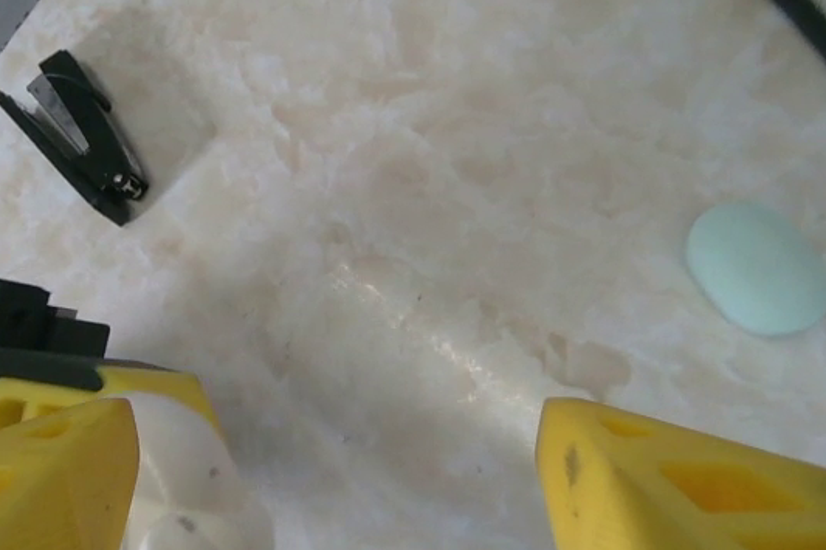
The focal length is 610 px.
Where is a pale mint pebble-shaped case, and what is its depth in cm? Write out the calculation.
Pixel: (755, 270)
Edges: (718, 309), (797, 230)
Size in the image = sqrt((797 - 718)^2 + (309 - 230)^2) = 112 px
True size: about 4.6 cm
Distance = focal length * true size / size in the image = 610 * 4.6 / 112 = 25.1 cm
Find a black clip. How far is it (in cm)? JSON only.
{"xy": [75, 135], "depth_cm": 42.4}
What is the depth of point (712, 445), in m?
0.07
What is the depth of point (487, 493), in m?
0.29
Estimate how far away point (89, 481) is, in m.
0.08
